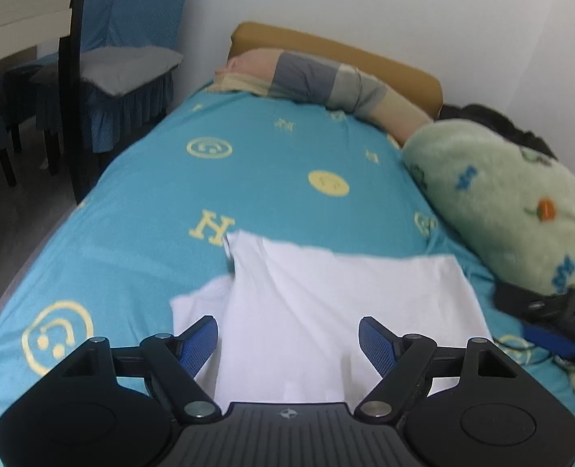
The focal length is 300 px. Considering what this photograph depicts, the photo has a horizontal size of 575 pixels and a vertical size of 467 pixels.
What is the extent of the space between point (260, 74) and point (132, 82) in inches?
14.68

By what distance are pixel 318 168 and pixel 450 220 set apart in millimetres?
263

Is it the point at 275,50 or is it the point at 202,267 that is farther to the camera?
the point at 275,50

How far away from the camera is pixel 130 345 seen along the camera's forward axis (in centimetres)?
21.1

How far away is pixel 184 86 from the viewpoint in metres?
1.16

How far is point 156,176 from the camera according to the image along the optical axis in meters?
0.39

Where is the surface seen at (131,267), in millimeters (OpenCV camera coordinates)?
(-157, 33, 271)

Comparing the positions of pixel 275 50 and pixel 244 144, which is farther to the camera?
pixel 275 50

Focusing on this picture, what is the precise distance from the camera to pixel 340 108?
0.77 m

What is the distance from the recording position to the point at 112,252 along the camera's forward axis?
0.28m

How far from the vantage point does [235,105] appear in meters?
0.64

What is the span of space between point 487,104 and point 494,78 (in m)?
0.13

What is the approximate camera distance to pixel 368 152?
0.63m

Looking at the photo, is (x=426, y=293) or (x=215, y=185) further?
(x=215, y=185)

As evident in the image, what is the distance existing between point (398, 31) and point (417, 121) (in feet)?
1.62

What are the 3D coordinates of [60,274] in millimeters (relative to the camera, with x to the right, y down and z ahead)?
(-232, 39, 239)

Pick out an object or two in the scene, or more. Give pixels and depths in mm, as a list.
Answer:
- fluffy green blanket [516,206]: 371 mm
- teal bed sheet [173,194]: 369 mm
- blue-covered chair [125,73]: 682 mm
- white garment [319,307]: 255 mm

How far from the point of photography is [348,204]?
451 millimetres
